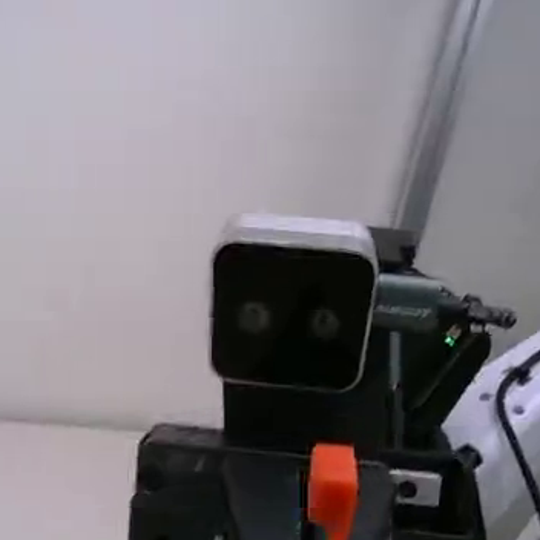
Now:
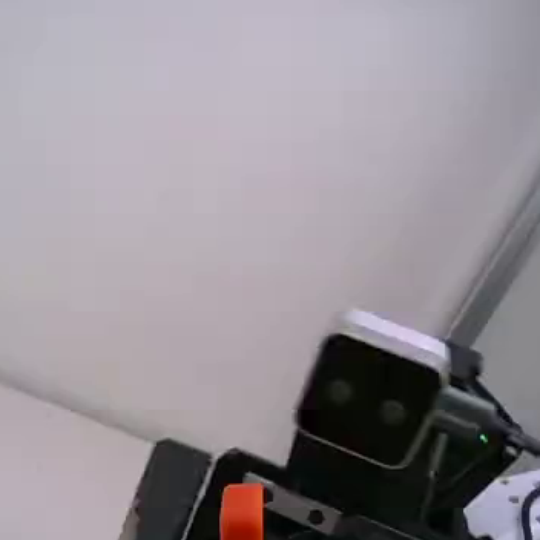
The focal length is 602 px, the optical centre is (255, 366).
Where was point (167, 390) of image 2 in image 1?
[131, 373]
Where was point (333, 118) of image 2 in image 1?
[210, 40]
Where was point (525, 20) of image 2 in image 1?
out of view
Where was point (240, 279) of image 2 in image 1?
[167, 240]
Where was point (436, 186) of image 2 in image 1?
[338, 82]
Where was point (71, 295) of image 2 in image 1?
[1, 307]
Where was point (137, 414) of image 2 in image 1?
[109, 406]
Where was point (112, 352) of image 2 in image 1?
[63, 351]
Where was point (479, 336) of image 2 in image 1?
[426, 225]
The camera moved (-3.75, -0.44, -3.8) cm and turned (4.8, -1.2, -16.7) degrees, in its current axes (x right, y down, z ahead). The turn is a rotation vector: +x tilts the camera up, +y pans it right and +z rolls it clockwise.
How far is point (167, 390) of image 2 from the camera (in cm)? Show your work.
Match in image 1: (131, 373)
Lens distortion: small
Corrected for the turn = (131, 373) rotated by (-4.8, 1.2, 16.7) degrees = (140, 389)
Disparity in x = 140 − 167 = -27 px
Pixels from centre = 140 − 255 = -115 px
Depth = (focal length × move right − pixels from centre × move ahead) / disparity = (602 × (-3.75) − (-115) × (-3.8)) / (-27) = (-2257.5 − 437) / (-27) = -2694.5 / (-27) = 99.8 cm
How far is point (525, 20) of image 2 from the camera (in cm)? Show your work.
Match in image 1: out of view, so can't triangulate
Estimated depth ≈ 79.9 cm
